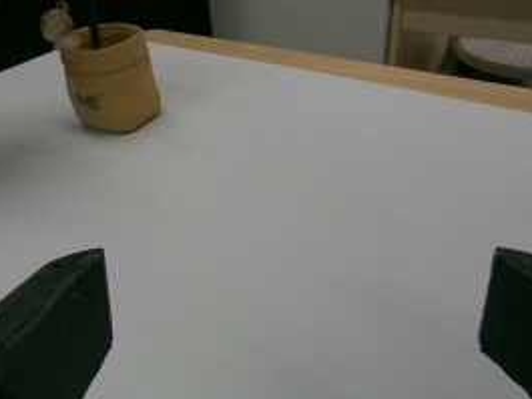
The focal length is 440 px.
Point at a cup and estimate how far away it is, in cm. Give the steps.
Position in the image: (113, 91)
Edge pixels: (69, 89), (151, 68)
Size in the image = √((151 - 69)² + (89 - 68)²) = 85 px
Physical size ≈ 7.4 cm
Distance = focal length · physical size / size in the image = 440 · 7.4 / 85 = 38.3 cm
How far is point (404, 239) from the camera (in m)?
0.262
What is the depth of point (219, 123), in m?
0.397
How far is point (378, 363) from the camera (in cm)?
20.2
